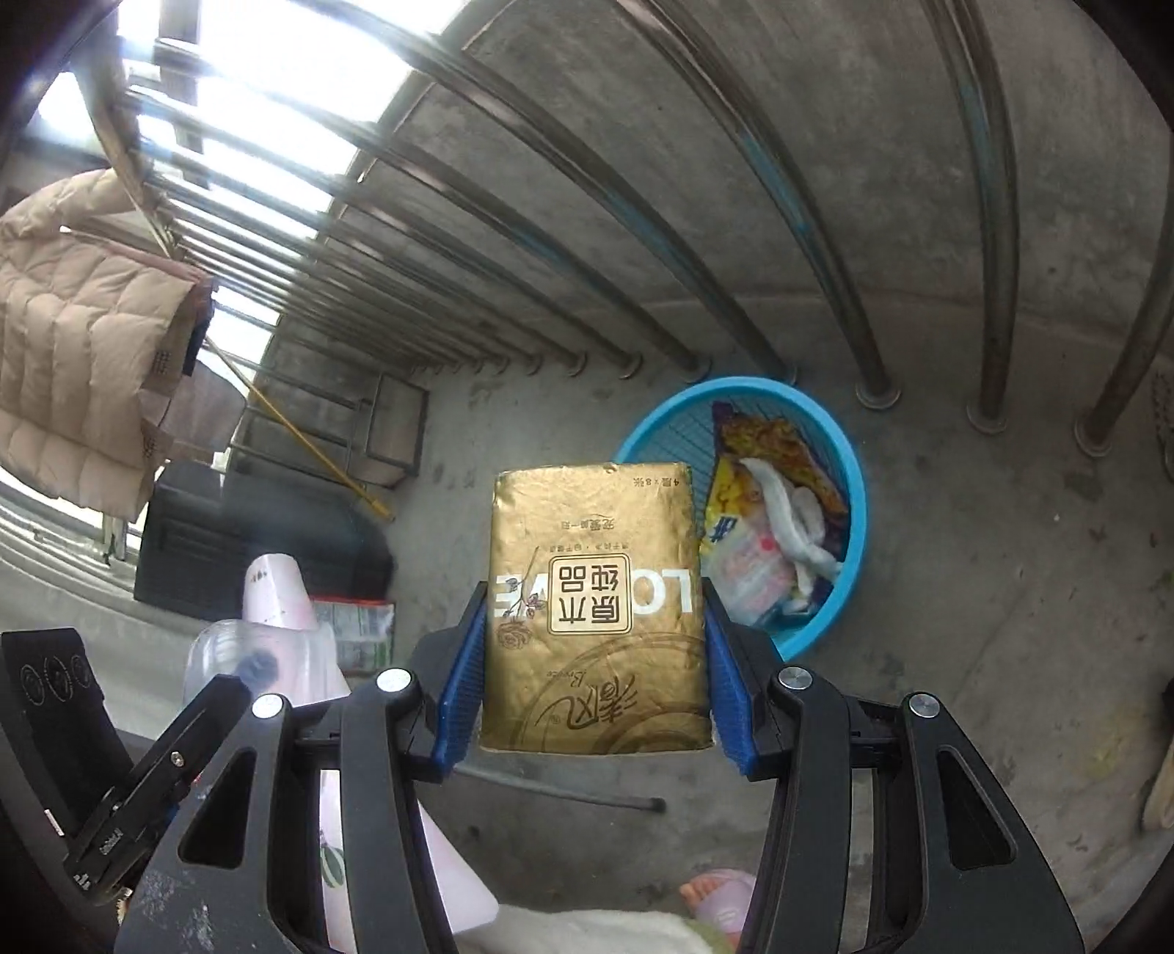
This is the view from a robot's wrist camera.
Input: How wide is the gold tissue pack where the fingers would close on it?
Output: 49 mm
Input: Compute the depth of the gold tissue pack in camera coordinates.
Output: 95 mm
